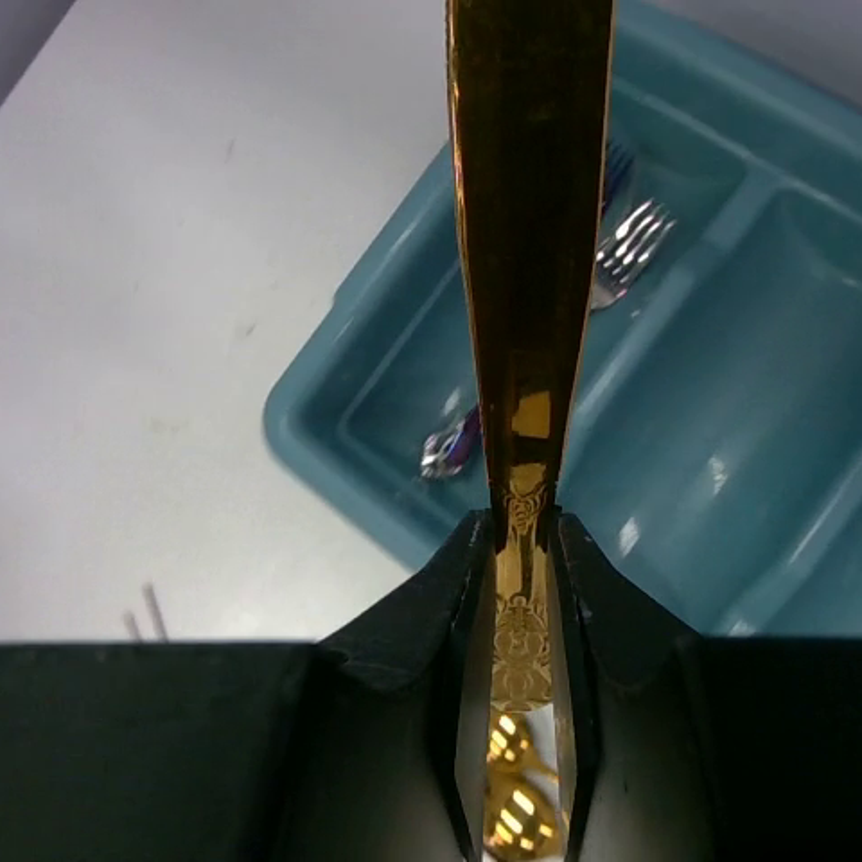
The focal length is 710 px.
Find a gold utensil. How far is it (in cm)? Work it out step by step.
Pixel: (512, 753)
Edge pixels: (521, 771), (527, 725)
Size in the image = sqrt((527 - 521)^2 + (771 - 725)^2) = 46 px
Real size: about 2.5 cm
Depth = focal length * real size / size in the image = 710 * 2.5 / 46 = 38.6 cm
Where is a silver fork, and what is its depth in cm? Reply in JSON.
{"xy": [624, 255], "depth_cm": 41.3}
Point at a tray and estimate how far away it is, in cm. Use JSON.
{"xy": [835, 431], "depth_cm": 37.8}
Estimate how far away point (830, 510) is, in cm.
32.0
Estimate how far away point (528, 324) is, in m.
0.101
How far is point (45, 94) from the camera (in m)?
0.528
